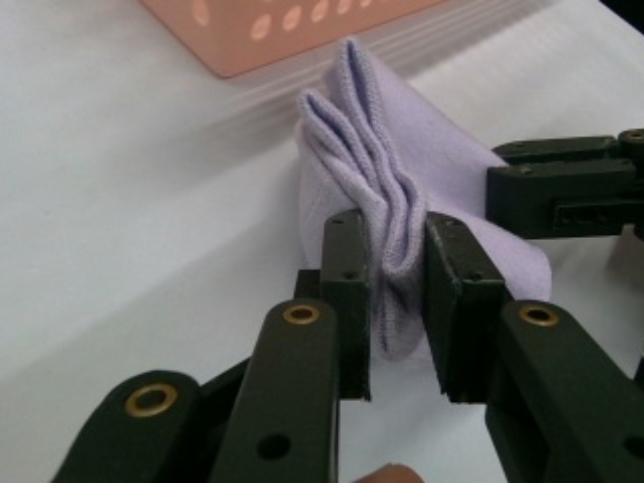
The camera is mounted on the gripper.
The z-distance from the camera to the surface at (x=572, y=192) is 12 cm.
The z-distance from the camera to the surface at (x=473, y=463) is 12 cm.
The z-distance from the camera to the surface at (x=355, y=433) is 12 cm.
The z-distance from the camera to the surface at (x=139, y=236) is 13 cm.
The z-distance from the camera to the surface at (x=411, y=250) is 10 cm.
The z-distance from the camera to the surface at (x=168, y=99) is 15 cm.
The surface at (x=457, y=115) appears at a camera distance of 20 cm.
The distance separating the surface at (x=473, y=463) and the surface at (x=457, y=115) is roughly 15 cm.
